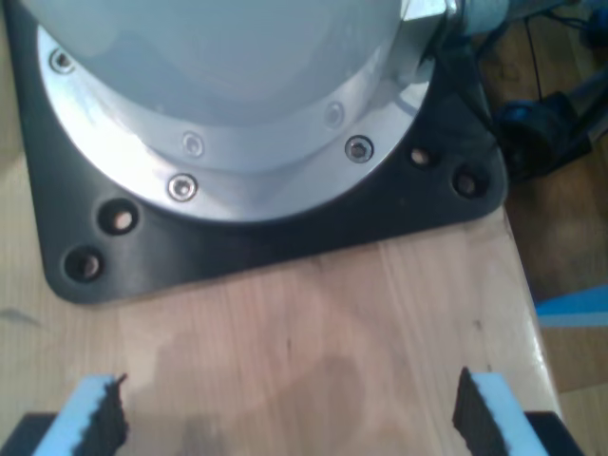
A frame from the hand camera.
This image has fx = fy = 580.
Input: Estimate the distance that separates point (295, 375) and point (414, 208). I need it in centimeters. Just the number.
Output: 6.5
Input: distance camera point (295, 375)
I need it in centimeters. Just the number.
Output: 18.2
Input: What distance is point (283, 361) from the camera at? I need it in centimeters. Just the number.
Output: 18.2
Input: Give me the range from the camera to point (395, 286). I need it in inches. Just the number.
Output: 7.4
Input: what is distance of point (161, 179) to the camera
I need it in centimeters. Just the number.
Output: 15.2
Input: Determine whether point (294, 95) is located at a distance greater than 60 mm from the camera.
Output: yes
